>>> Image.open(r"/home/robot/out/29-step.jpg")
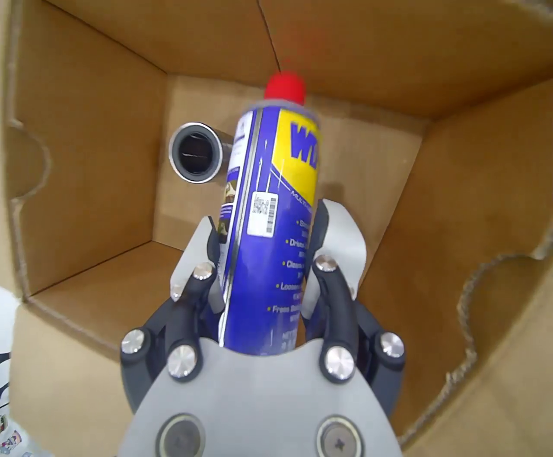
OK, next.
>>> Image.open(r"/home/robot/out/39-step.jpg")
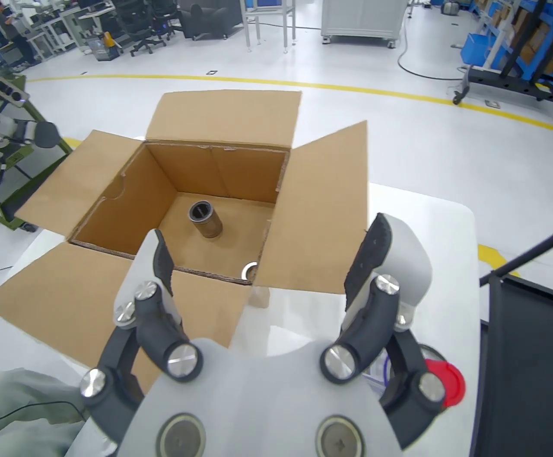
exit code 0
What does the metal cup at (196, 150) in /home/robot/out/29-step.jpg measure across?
Approximately 48 millimeters.
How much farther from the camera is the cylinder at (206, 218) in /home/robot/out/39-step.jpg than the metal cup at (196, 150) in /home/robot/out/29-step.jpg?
212 millimeters.
